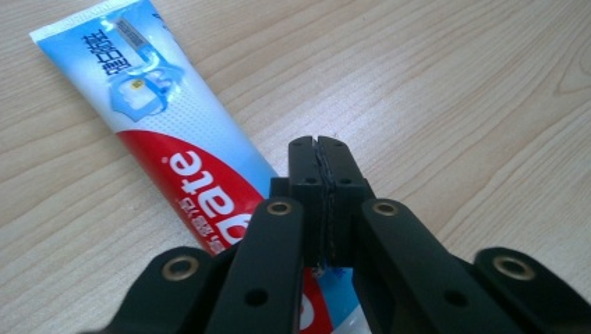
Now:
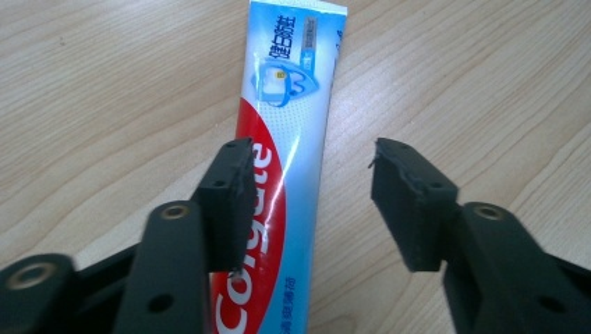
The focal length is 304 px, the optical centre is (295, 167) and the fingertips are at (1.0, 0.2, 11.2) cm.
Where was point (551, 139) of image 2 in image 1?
[489, 159]
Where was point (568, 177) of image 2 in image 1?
[504, 202]
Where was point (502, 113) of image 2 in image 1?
[439, 129]
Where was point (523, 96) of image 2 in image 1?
[463, 111]
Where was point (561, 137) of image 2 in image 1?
[500, 156]
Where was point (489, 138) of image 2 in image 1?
[423, 156]
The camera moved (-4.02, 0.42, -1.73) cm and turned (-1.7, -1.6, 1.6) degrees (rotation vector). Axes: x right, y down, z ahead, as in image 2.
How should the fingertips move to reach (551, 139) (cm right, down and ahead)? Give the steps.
In image 1: (489, 159)
Lens distortion: small
Without the rotation = (489, 159) rotated by (1.7, 1.6, -1.6) degrees = (501, 144)
Disparity in x = 501 - 551 = -50 px
Pixels from centre = 501 - 295 = 206 px
Depth = (focal length · move right - pixels from centre · move ahead) / disparity = (304 · (-4.02) - 206 · (-1.73)) / (-50) = (-1222.08 - (-356.38)) / (-50) = -865.7 / (-50) = 17.3 cm
Right of the camera = (x - centre x) · depth / focal length = (551 - 295) · 17.3 / 304 = 14.6 cm
Down from the camera = (y - centre y) · depth / focal length = (139 - 167) · 17.3 / 304 = -1.6 cm
Offset = (right, down, depth) - fingertips = (14.6, -1.6, 17.3) - (1.0, 0.2, 11.2) = (13.6, -1.8, 6.1) cm
Between the fingers? no
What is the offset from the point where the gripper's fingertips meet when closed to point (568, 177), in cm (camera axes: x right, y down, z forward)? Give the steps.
In image 1: (504, 202)
Lens distortion: small
Without the rotation = (504, 202) rotated by (1.7, 1.6, -1.6) degrees = (517, 187)
Disparity in x = 517 - 568 = -51 px
Pixels from centre = 517 - 295 = 222 px
Depth = (focal length · move right - pixels from centre · move ahead) / disparity = (304 · (-4.02) - 222 · (-1.73)) / (-51) = (-1222.08 - (-384.06)) / (-51) = -838.02 / (-51) = 16.4 cm
Right of the camera ≈ 14.9 cm
Down from the camera ≈ 0.6 cm
Offset = (right, down, depth) - fingertips = (14.9, 0.6, 16.4) - (1.0, 0.2, 11.2) = (13.9, 0.4, 5.2) cm
Between the fingers? no
